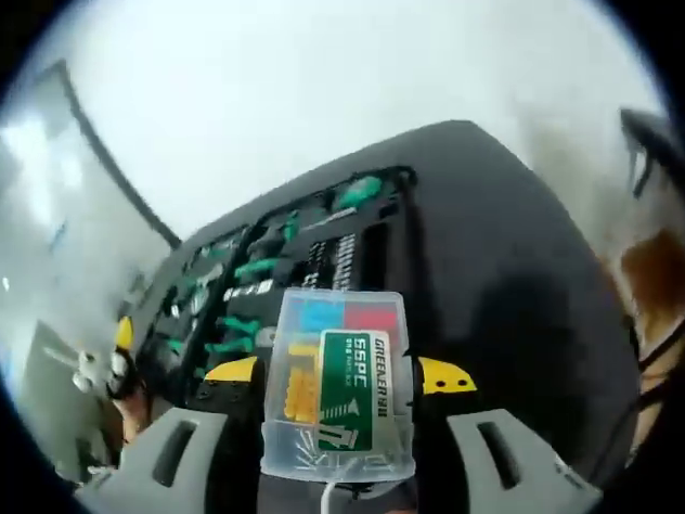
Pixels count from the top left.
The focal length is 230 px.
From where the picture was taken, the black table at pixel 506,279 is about 14.8 centimetres away.
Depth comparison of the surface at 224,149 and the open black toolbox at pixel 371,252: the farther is the surface at 224,149.
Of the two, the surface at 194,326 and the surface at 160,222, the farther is the surface at 160,222.
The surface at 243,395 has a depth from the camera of 7.0 centimetres.
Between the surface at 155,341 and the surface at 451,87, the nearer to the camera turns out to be the surface at 155,341.
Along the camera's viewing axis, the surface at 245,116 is 49.4 centimetres out.
